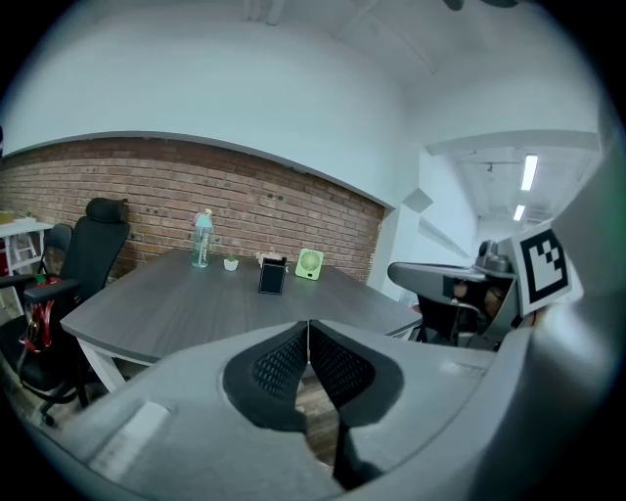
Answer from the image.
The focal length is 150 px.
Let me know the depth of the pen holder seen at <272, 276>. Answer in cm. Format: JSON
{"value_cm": 54.3}
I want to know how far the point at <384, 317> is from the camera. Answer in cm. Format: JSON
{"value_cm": 53.2}
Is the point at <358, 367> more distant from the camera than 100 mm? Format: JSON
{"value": false}
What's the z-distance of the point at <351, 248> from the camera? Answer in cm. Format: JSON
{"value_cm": 136.4}
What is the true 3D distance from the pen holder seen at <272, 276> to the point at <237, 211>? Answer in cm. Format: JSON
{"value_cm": 60.4}
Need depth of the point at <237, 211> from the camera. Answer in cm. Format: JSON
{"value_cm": 89.6}
